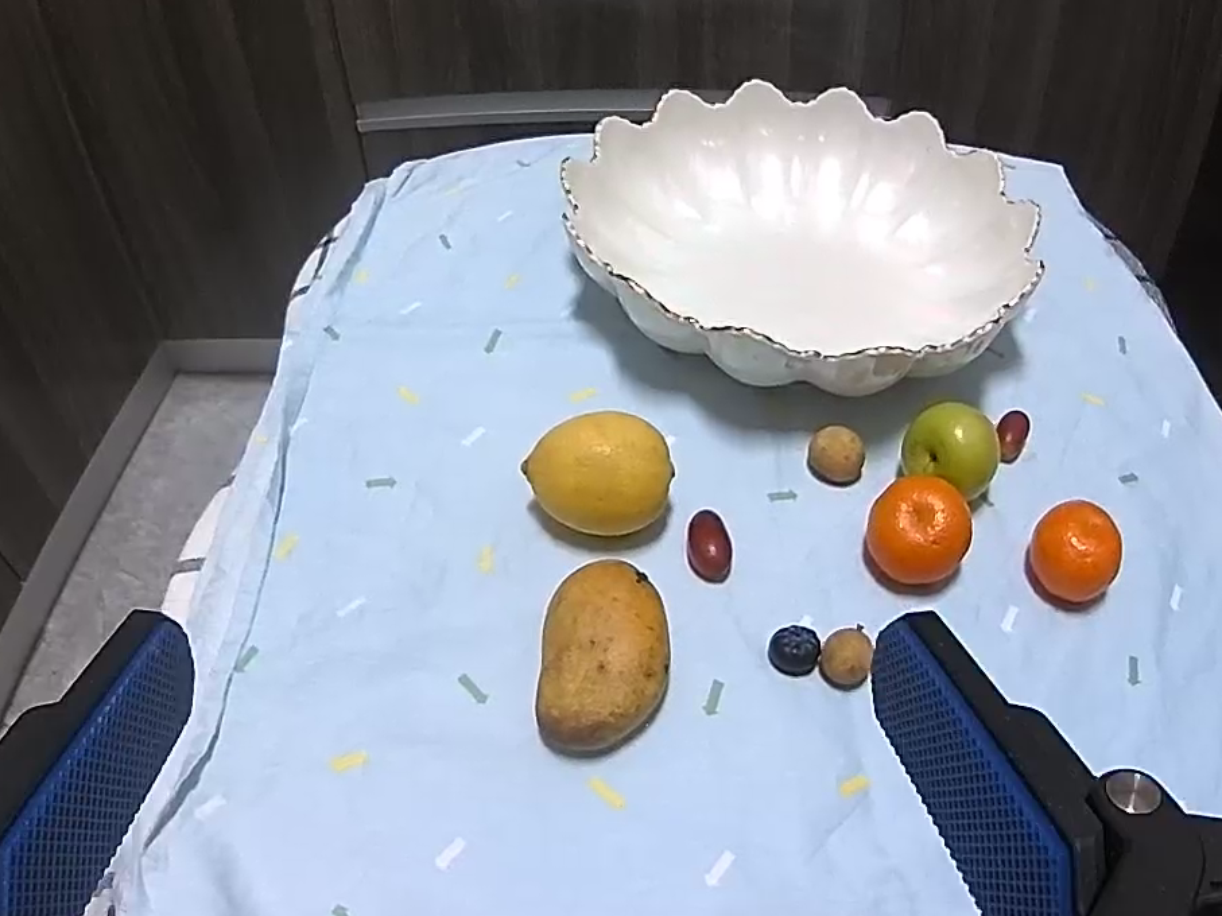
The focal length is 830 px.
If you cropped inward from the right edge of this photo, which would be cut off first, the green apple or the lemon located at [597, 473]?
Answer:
The green apple
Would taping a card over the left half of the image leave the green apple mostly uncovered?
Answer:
Yes
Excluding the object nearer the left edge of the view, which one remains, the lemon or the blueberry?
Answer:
The blueberry
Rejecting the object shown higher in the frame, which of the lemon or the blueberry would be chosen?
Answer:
The blueberry
